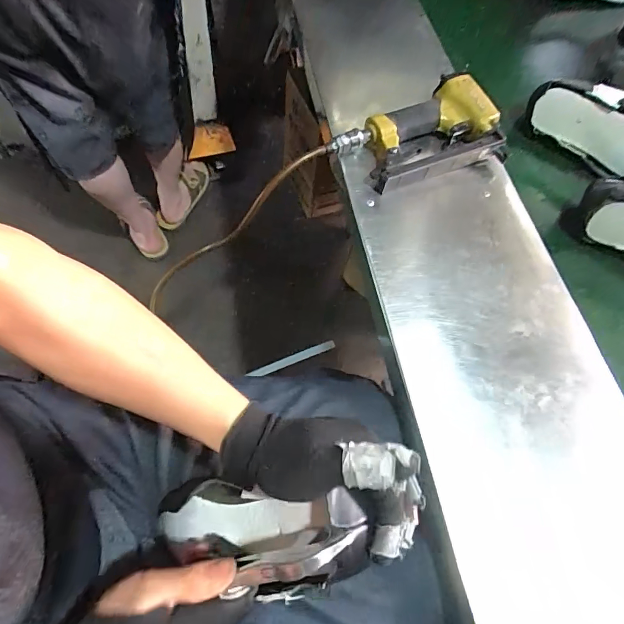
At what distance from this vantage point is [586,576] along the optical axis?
368 millimetres

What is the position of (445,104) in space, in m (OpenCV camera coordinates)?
(0.178, -0.277, 0.570)

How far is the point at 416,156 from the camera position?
20.90 inches

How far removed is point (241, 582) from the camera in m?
0.285

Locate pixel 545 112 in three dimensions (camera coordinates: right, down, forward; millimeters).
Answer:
(342, -292, 626)

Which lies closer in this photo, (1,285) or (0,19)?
(1,285)

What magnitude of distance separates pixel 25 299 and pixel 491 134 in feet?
1.804

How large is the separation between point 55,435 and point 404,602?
1.168 feet

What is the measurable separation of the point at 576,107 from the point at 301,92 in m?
0.839

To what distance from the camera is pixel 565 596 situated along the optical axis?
362mm

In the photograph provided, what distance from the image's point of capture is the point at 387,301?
46.0 centimetres

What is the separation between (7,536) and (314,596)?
0.768 ft

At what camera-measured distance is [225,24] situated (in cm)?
117.0

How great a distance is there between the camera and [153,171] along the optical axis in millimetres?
1142

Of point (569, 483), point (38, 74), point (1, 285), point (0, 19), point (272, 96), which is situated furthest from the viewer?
point (272, 96)

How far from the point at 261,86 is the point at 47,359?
4.067 ft

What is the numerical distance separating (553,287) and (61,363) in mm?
501

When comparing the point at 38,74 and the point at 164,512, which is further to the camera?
the point at 38,74

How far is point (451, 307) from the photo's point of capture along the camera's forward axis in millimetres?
466

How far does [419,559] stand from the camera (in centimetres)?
38.5

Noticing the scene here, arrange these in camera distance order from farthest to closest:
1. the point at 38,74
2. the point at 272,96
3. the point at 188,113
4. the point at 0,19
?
the point at 272,96
the point at 188,113
the point at 38,74
the point at 0,19

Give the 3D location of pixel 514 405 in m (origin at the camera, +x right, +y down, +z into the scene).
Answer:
(0.199, 0.092, 0.420)

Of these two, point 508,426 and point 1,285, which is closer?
point 1,285
